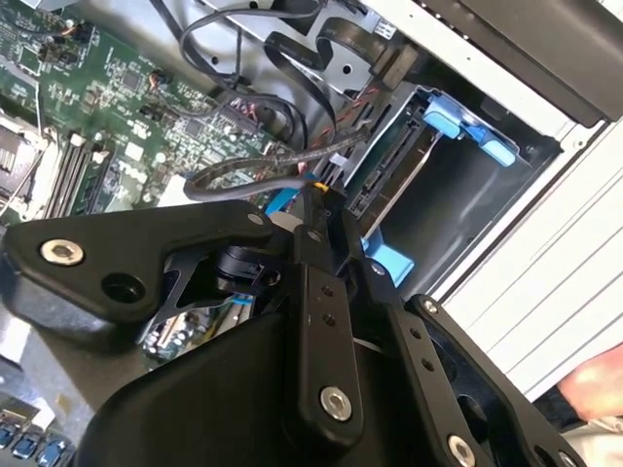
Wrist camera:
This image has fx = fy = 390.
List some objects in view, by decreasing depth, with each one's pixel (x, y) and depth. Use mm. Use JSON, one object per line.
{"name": "green motherboard", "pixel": [146, 126], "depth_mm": 322}
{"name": "black ribbon cable", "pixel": [278, 47], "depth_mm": 178}

